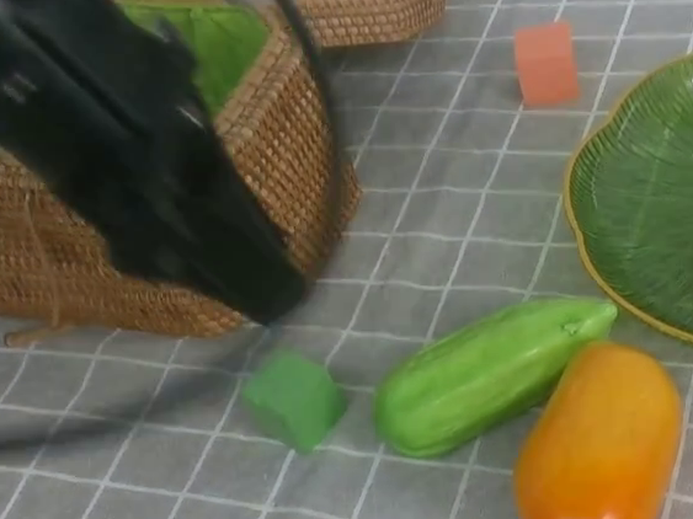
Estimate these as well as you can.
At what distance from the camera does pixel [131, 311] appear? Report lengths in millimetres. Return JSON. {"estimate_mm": 639}
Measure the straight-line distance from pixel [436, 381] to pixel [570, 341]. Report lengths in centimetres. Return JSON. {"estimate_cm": 6.7}
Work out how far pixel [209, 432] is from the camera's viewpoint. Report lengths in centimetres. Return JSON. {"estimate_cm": 59.2}
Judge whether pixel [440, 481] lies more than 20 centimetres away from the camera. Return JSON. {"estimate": true}
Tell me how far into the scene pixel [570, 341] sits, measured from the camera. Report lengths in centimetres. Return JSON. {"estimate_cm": 52.1}
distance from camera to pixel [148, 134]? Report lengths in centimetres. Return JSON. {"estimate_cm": 37.7}
